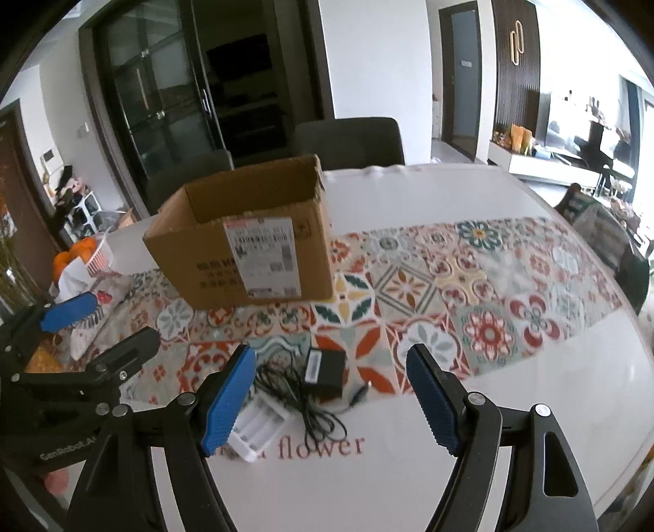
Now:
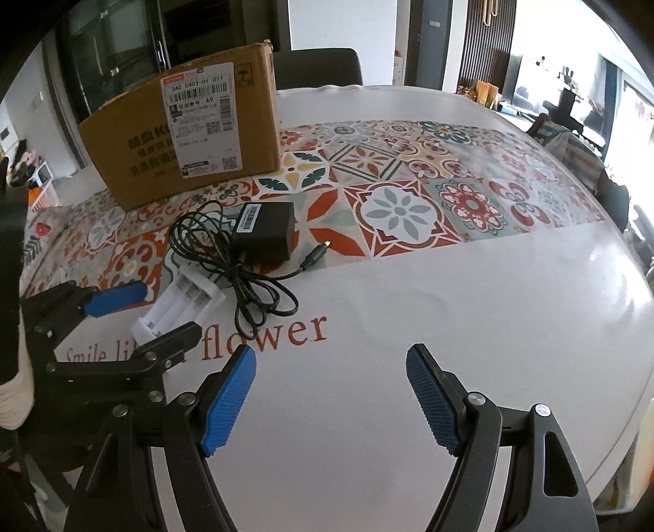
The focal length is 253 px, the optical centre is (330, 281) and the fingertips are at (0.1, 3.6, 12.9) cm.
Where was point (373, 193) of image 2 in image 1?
[408, 331]
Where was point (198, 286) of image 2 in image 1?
[274, 409]
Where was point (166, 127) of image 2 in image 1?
[233, 261]
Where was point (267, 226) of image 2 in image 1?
[327, 377]
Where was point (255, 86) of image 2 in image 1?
[312, 238]
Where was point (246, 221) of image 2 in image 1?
[311, 370]
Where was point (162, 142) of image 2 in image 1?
[229, 270]
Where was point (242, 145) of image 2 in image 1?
[301, 280]
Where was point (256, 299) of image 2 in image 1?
[318, 427]
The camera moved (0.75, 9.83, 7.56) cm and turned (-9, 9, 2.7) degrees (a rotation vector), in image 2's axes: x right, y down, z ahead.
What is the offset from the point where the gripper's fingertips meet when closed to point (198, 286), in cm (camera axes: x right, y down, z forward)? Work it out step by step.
Match in image 1: (274, 409)
Lens distortion: too large to triangulate
Depth by eye ≈ 16.8 cm
Right of the camera ≈ -9.8 cm
Down from the camera ≈ 0.4 cm
Offset = (right, down, depth) − fingertips = (-9.8, 0.4, 16.8) − (0.1, 3.6, 12.9) = (-9.9, -3.2, 3.9) cm
If I closed now, would that point be between the fingertips? no
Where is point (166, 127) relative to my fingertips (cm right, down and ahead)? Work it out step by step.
Match in image 1: (233, 261)
Lens distortion: too large to triangulate
Depth by eye ≈ 18.3 cm
Right of the camera ≈ -16.9 cm
Down from the camera ≈ -15.9 cm
Offset = (right, down, depth) − fingertips = (-16.9, -15.9, 18.3) − (0.1, 3.6, 12.9) = (-17.0, -19.5, 5.4) cm
If I closed now, would that point be between the fingertips? no
